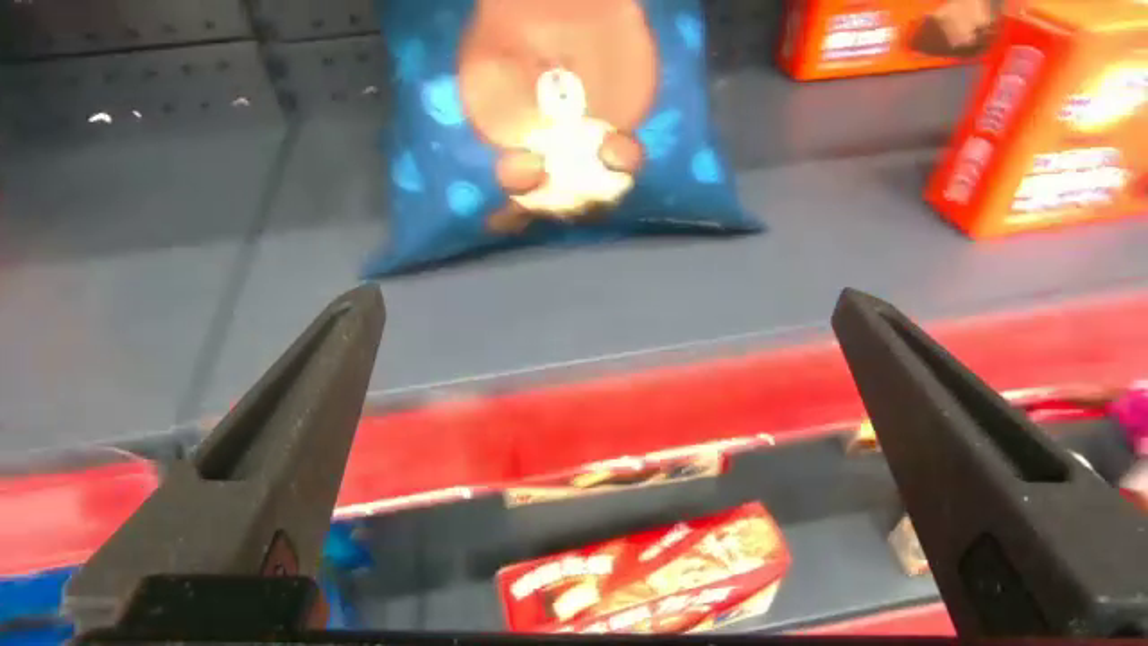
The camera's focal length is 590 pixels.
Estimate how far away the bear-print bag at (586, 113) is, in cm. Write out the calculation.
Physical size ~ 15.7 cm
Endpoints: (384, 137), (707, 99)
Size in pixels = sqrt((707 - 384)**2 + (137 - 99)**2) = 325 px
Distance from the camera = focal length * physical size / size in pixels = 590 * 15.7 / 325 = 28.5 cm
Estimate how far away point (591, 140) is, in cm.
28.5
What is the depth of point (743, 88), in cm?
46.3
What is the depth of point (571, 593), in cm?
50.1
